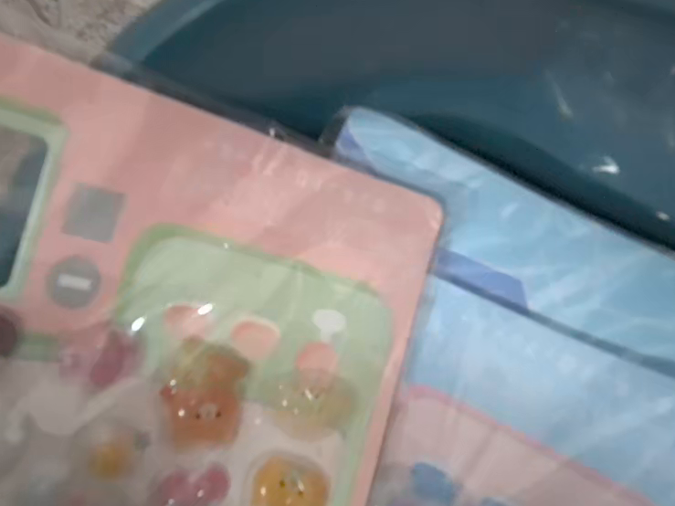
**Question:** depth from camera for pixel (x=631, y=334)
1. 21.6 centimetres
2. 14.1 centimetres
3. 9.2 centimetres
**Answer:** 3

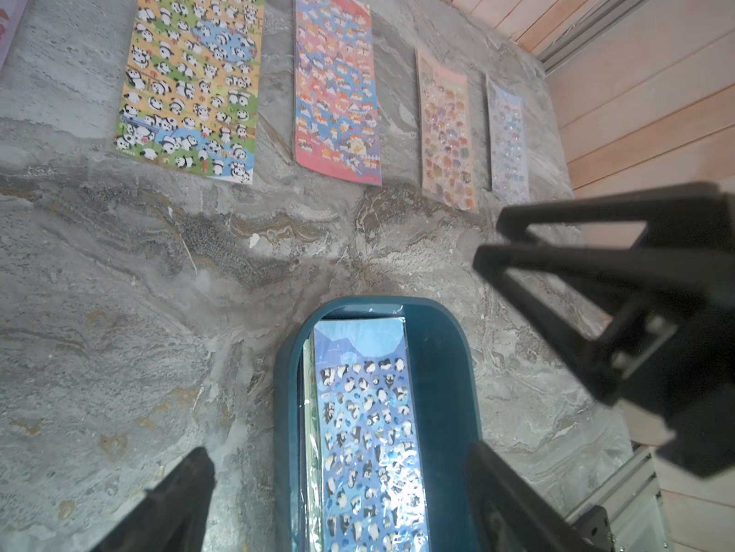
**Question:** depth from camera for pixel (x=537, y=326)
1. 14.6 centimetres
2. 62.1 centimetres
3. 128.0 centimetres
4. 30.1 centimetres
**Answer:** 1

